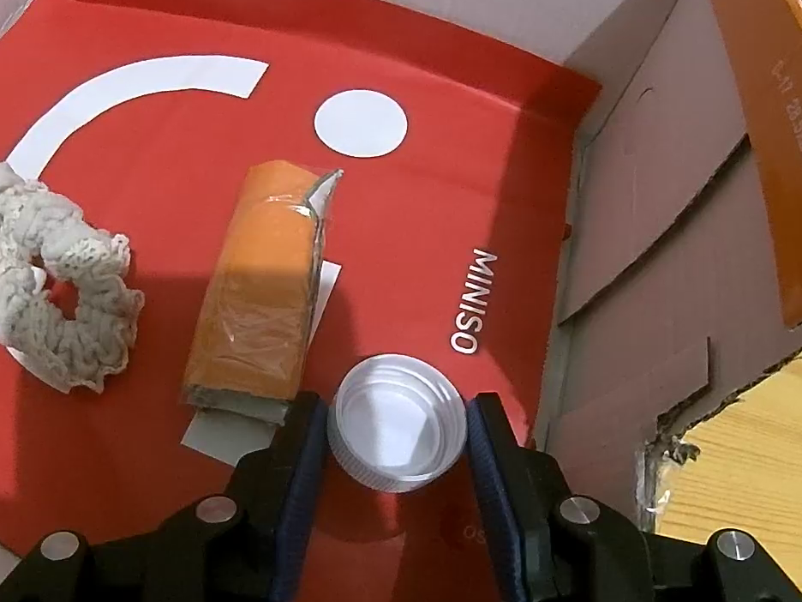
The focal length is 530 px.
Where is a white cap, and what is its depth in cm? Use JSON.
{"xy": [395, 425], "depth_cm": 11.6}
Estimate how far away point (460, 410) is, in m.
0.119
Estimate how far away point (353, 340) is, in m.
0.141
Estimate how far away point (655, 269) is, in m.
0.114
